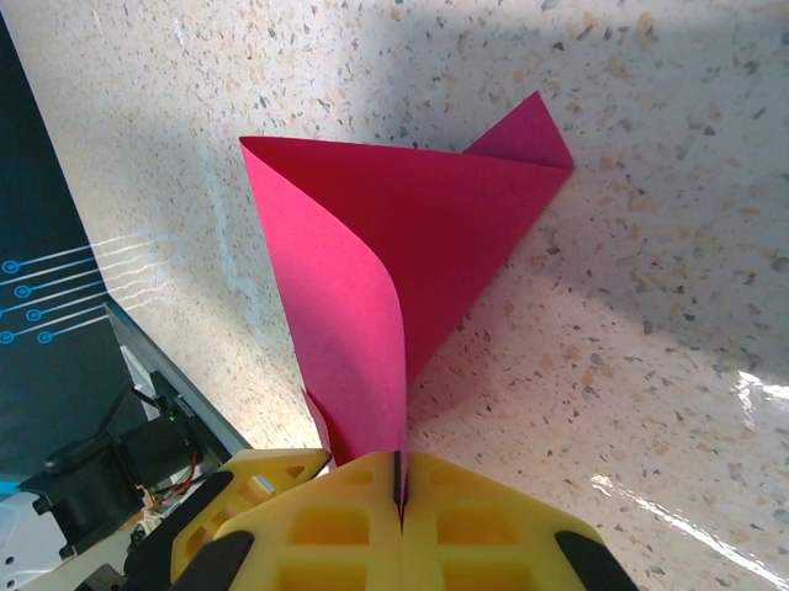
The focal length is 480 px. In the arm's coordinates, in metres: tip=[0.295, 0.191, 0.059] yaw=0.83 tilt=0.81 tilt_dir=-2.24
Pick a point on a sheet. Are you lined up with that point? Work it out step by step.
Sheet: pixel (421, 222)
Spot straight below the gripper: (551, 363)
Offset right in the image ≈ -0.019 m
Offset up in the image ≈ 0.041 m
Image right, in the arm's axes = (cos(yaw), sin(yaw)) = (cos(0.83), sin(0.83)) = (0.675, 0.738)
Image up, in the arm's axes = (-sin(yaw), cos(yaw)) = (-0.738, 0.675)
Move = offset right × image right + offset up × image up = -0.019 × (0.675, 0.738) + 0.041 × (-0.738, 0.675) = (-0.043, 0.014) m
Target = tip + move = (0.295, 0.191) + (-0.043, 0.014) = (0.252, 0.205) m
Distance to move = √((-0.043)² + 0.014²) = 0.045 m
Lined up (within 0.02 m)? 0.045 ≥ 0.02, so no
